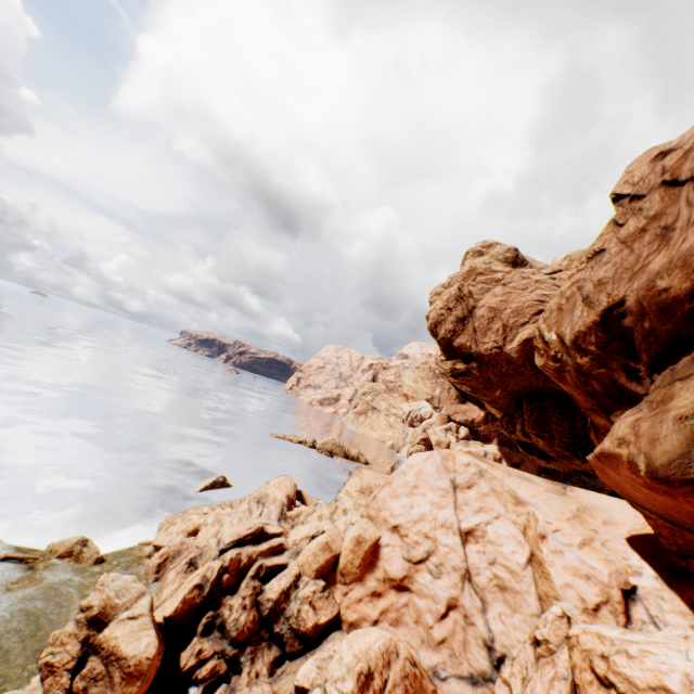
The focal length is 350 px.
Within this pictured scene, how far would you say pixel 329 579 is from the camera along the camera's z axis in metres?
14.1

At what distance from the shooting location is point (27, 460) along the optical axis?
80.9ft

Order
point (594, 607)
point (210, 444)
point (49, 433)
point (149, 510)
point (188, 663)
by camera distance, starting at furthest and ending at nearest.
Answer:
1. point (210, 444)
2. point (49, 433)
3. point (149, 510)
4. point (188, 663)
5. point (594, 607)

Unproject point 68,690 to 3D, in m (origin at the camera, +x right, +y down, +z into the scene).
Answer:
(-7.73, 9.54, 9.64)

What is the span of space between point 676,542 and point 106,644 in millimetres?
16676

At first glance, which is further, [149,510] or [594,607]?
[149,510]

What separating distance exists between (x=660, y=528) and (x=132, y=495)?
2891cm

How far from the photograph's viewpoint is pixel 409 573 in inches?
527

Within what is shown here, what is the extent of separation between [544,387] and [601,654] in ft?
125

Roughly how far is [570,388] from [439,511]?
688cm

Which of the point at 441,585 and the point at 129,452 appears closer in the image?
the point at 441,585

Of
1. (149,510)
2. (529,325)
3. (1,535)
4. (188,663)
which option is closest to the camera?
(188,663)

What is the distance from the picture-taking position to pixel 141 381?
6725 cm

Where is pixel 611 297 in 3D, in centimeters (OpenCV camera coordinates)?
(803, -150, 1055)

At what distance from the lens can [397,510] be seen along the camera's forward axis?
1445cm

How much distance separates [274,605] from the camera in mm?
13109

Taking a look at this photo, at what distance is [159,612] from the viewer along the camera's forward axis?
42.4 feet

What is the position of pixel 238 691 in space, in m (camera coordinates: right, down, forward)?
(-3.54, 11.19, 11.28)

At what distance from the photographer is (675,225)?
386 inches

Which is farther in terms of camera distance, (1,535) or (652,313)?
(1,535)

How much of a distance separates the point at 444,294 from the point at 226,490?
3753 cm

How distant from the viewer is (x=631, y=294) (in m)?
9.77

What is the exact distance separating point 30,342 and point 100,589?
81.4 m
